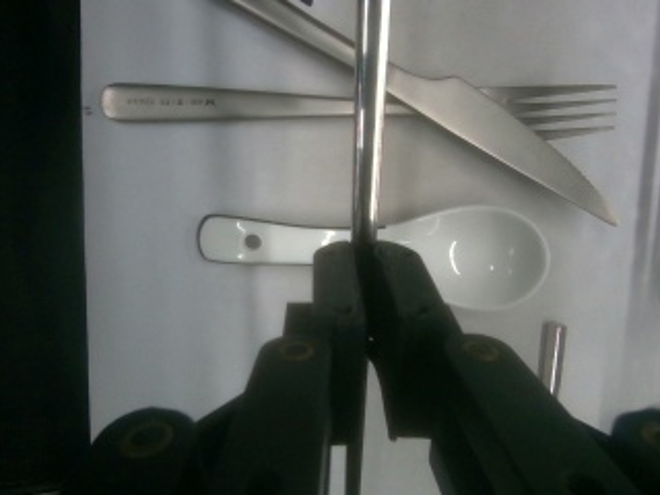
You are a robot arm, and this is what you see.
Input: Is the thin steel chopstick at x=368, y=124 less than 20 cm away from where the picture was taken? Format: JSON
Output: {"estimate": true}
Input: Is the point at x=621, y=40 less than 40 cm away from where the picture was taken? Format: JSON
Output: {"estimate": true}
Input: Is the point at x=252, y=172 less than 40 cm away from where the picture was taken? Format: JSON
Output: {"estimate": true}
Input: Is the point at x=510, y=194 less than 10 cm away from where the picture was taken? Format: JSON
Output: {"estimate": false}
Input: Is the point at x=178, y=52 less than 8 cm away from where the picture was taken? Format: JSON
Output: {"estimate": false}
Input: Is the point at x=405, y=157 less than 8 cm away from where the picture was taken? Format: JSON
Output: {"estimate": false}
